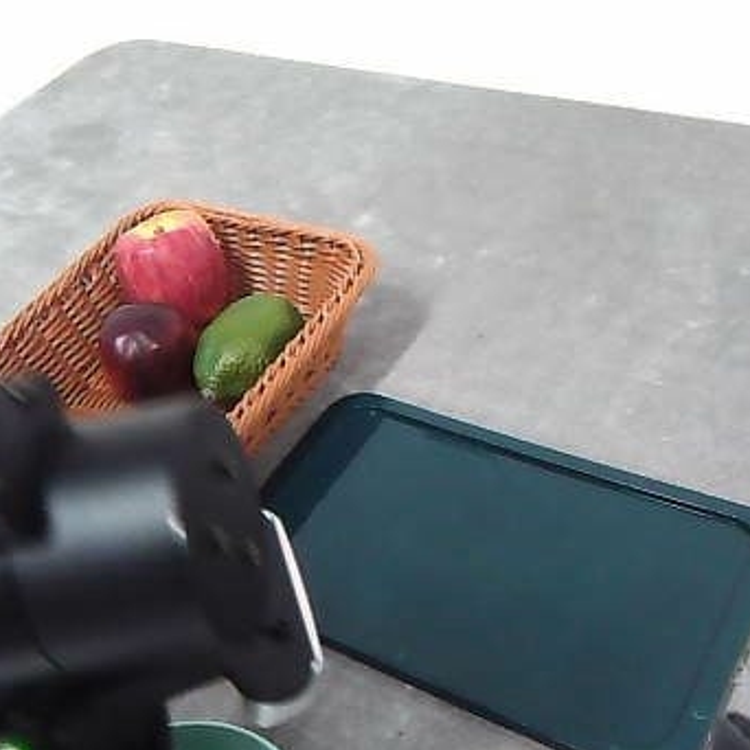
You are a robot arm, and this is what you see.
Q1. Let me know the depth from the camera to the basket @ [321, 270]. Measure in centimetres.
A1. 62.4

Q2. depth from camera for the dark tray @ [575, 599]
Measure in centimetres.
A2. 48.8

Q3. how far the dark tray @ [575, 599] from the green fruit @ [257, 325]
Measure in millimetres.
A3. 242

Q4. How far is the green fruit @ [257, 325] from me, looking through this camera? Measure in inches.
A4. 22.8

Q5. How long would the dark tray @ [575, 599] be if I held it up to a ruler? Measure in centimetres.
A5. 26.7

